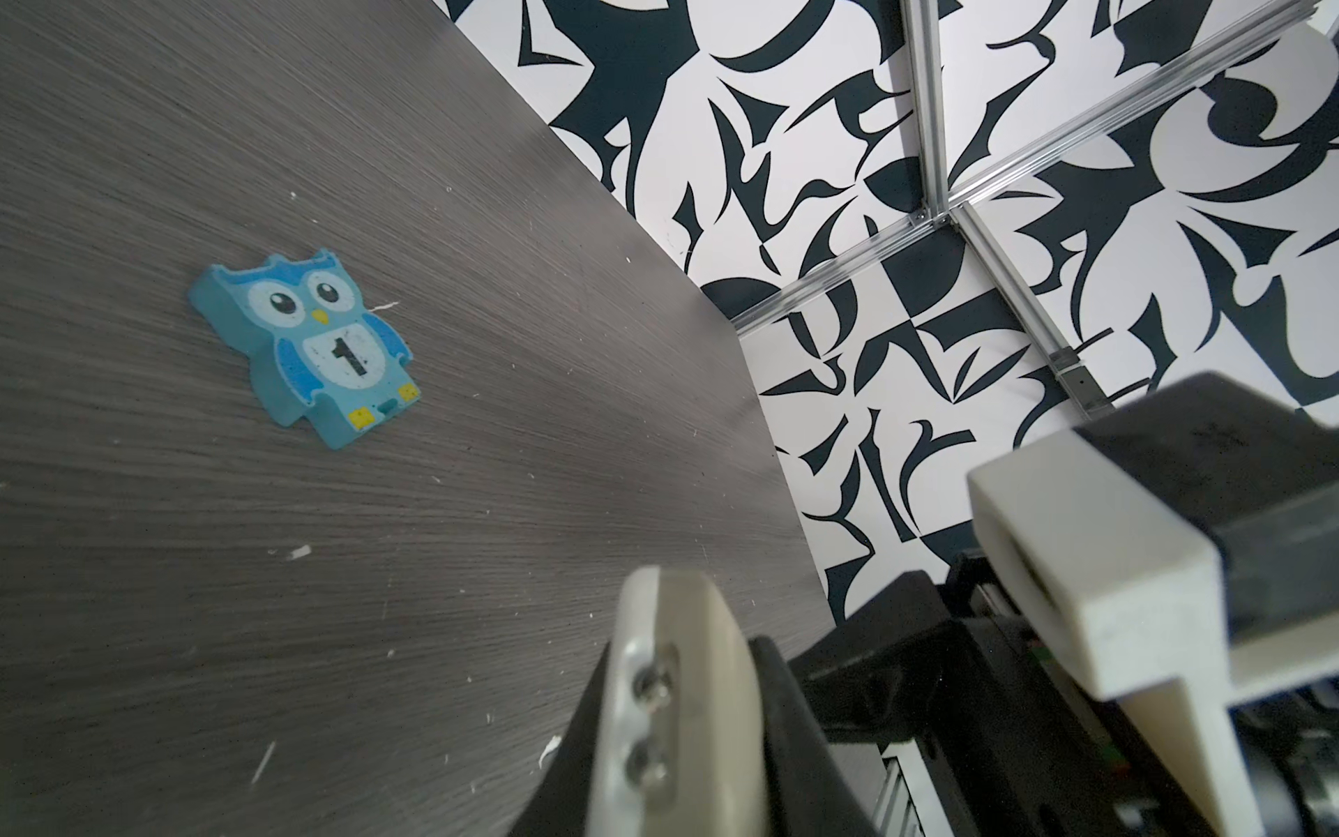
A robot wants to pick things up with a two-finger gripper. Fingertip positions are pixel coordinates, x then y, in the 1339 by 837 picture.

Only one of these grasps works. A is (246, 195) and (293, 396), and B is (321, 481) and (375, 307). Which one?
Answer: B

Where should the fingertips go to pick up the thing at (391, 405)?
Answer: [[291, 252], [342, 462]]

